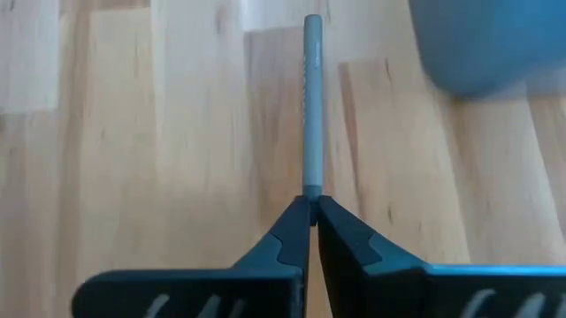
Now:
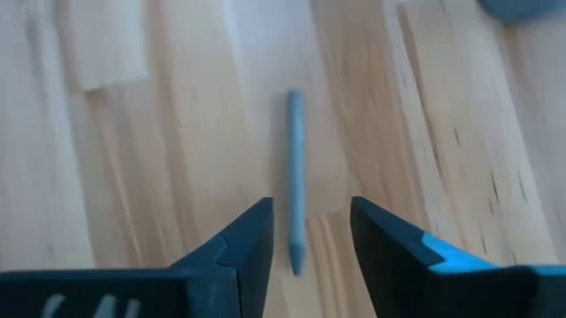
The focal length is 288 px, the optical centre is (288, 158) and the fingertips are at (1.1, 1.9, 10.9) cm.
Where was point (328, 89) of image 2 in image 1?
[251, 145]
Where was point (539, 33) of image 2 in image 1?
[488, 110]
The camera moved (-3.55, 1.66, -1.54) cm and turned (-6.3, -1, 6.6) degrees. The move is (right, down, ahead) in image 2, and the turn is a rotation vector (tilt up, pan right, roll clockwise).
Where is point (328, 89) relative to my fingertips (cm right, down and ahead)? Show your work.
Same point in image 1: (251, 145)
Lens distortion: small
With the camera's turn undone = (251, 145) rotated by (6.3, 1, -6.6) degrees = (253, 117)
Disparity in x = 253 - 328 = -75 px
Pixels from centre = 253 - 288 = -35 px
Depth = (focal length * move right - pixels from centre * move ahead) / disparity = (288 * (-3.55) - (-35) * (-1.54)) / (-75) = (-1022.4 - 53.9) / (-75) = -1076.3 / (-75) = 14.4 cm
Right of the camera = (x - centre x) * depth / focal length = (328 - 288) * 14.4 / 288 = 2.0 cm
Down from the camera = (y - centre y) * depth / focal length = (89 - 158) * 14.4 / 288 = -3.5 cm
Offset = (right, down, depth) - fingertips = (2.0, -3.5, 14.4) - (1.1, 1.9, 10.9) = (0.9, -5.4, 3.5) cm
If I closed now, would that point be between the fingertips? no
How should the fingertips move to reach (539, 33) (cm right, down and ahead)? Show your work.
Same point in image 1: (488, 110)
Lens distortion: small
With the camera's turn undone = (488, 110) rotated by (6.3, 1, -6.6) degrees = (493, 52)
Disparity in x = 493 - 539 = -46 px
Pixels from centre = 493 - 288 = 205 px
Depth = (focal length * move right - pixels from centre * move ahead) / disparity = (288 * (-3.55) - 205 * (-1.54)) / (-46) = (-1022.4 - (-315.7)) / (-46) = -706.7 / (-46) = 15.4 cm
Right of the camera: about 13.6 cm
Down from the camera: about -6.8 cm
Offset = (right, down, depth) - fingertips = (13.6, -6.8, 15.4) - (1.1, 1.9, 10.9) = (12.5, -8.7, 4.5) cm
If I closed now, would that point be between the fingertips? no
